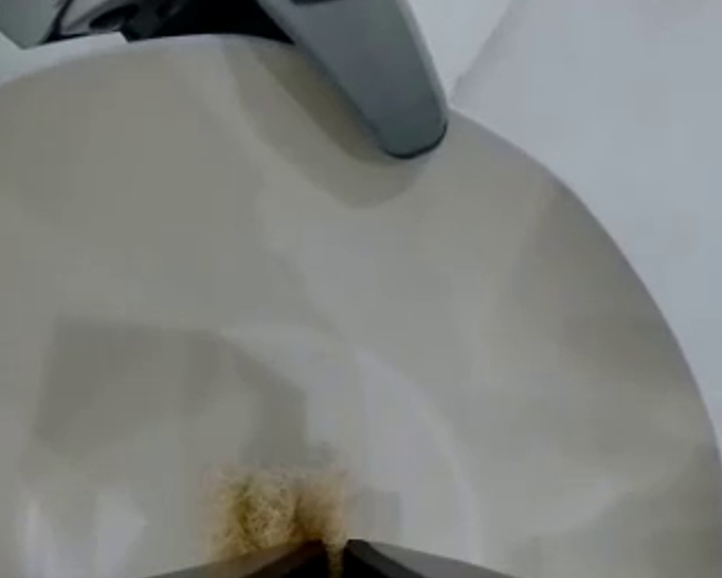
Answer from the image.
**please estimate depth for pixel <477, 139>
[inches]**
Roughly 4.7 in from the viewpoint.

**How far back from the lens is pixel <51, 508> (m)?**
That's 0.106 m.

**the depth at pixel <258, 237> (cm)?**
13.5 cm or so.

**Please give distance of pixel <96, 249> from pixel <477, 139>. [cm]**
roughly 15.8 cm

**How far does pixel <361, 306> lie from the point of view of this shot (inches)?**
I'd say 5.3 in.

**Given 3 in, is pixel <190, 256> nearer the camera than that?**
no

